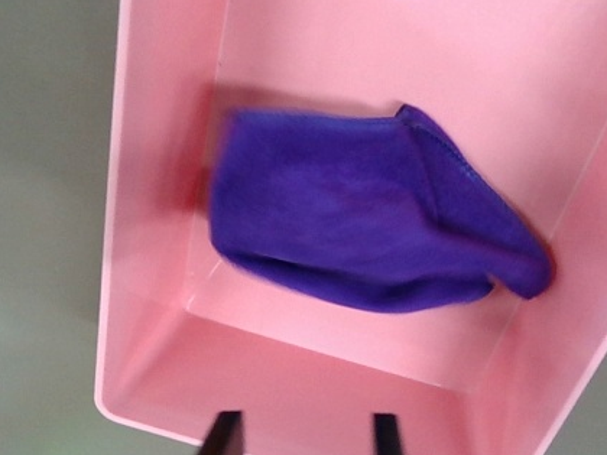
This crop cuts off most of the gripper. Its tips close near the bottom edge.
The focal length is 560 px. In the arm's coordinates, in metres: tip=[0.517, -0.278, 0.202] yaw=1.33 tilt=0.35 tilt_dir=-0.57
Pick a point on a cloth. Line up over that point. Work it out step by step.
Cloth: at (364, 214)
Where the gripper would land: (358, 220)
Gap right in the image: about 0.003 m
Gap up in the image: about 0.003 m
Image right, in the arm's axes = (cos(yaw), sin(yaw)) = (cos(1.33), sin(1.33)) = (0.238, 0.971)
Image up, in the arm's axes = (-sin(yaw), cos(yaw)) = (-0.971, 0.238)
Move = gap right * image right + gap up * image up = 0.003 * (0.238, 0.971) + 0.003 * (-0.971, 0.238) = (-0.002, 0.004) m
Target = tip + move = (0.517, -0.278) + (-0.002, 0.004) = (0.515, -0.274) m
Length of the move = sqrt((-0.002)^2 + 0.004^2) = 0.004 m
Already lined up (within 0.02 m)? 0.004 < 0.02, so yes
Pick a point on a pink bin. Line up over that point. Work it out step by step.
Pink bin: at (596, 41)
Where the gripper would land: (358, 220)
Gap right in the image: about 0.124 m
Gap up in the image: about 0.092 m
Image right, in the arm's axes = (cos(yaw), sin(yaw)) = (cos(1.33), sin(1.33)) = (0.238, 0.971)
Image up, in the arm's axes = (-sin(yaw), cos(yaw)) = (-0.971, 0.238)
Move = gap right * image right + gap up * image up = 0.124 * (0.238, 0.971) + 0.092 * (-0.971, 0.238) = (-0.060, 0.142) m
Target = tip + move = (0.517, -0.278) + (-0.060, 0.142) = (0.457, -0.136) m
Length of the move = sqrt((-0.060)^2 + 0.142^2) = 0.154 m
Already lined up (within 0.02 m)? 0.154 >= 0.02, so no
